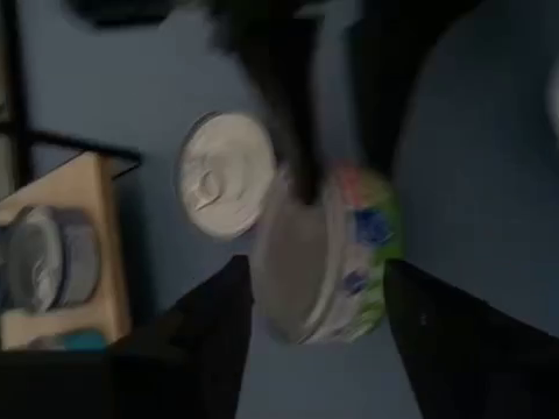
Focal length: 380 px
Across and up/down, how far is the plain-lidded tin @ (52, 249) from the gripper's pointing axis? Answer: It's 18.1 centimeters left and 6.1 centimeters down.
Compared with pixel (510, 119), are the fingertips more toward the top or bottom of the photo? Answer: The fingertips are nearer the bottom of the photo than pixel (510, 119).
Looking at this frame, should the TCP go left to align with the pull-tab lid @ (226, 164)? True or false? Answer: True.
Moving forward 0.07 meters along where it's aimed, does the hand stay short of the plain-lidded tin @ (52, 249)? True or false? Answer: True.
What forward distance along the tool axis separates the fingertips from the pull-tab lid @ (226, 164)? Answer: 14.2 centimeters or so.
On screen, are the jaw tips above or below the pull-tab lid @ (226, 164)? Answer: The jaw tips appear below the pull-tab lid @ (226, 164) in the picture.
